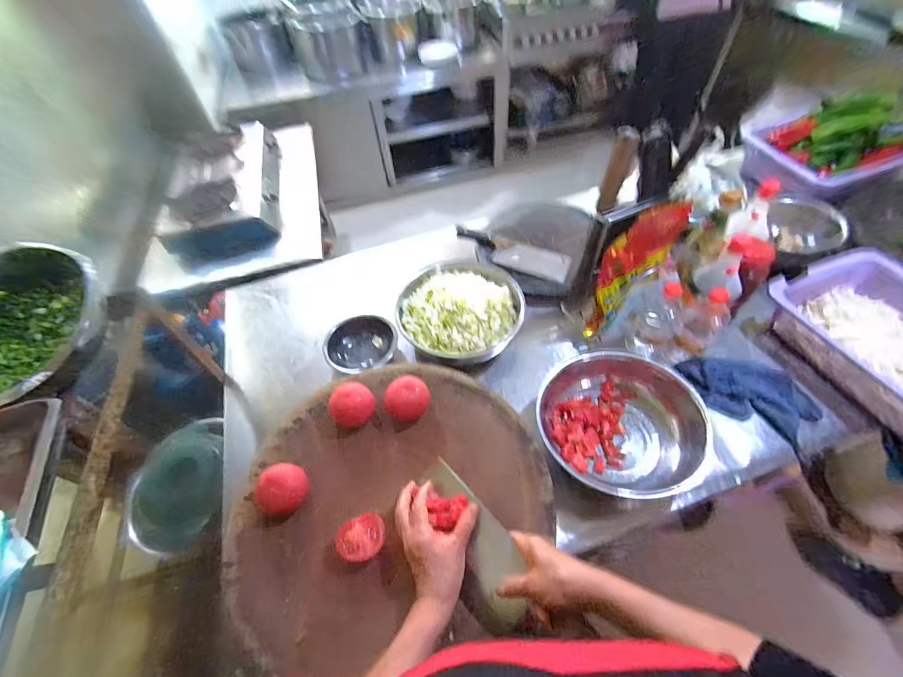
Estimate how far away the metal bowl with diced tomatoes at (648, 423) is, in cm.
68.8
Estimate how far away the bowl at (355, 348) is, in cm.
82.4
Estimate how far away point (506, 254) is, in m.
0.92
